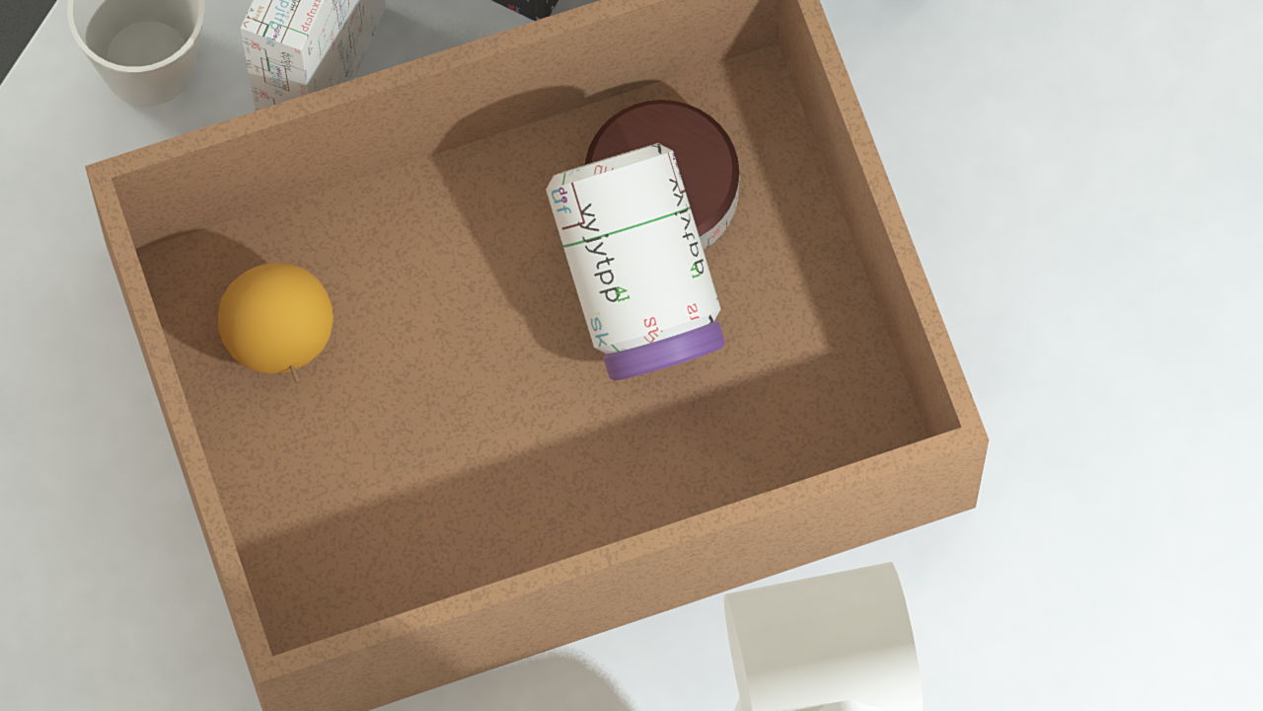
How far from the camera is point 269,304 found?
2.96m

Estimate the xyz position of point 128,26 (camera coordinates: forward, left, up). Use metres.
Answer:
(3.083, 0.280, 0.183)

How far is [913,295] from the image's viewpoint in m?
2.91

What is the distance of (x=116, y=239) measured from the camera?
2919mm

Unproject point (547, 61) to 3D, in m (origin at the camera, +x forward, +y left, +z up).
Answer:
(2.988, 0.046, 0.159)

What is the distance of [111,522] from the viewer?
2994mm

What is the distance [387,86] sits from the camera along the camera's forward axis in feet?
9.67

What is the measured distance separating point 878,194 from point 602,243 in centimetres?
14.9

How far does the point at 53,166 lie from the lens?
120.48 inches

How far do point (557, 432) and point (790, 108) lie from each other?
0.749ft

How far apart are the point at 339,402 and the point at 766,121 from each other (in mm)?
285

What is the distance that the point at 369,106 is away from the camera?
116.53 inches

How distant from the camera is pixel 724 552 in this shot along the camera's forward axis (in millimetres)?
2911

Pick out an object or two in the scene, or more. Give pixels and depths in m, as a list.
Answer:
- cup (140,44): 3.079 m

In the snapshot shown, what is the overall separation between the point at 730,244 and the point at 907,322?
13.8cm
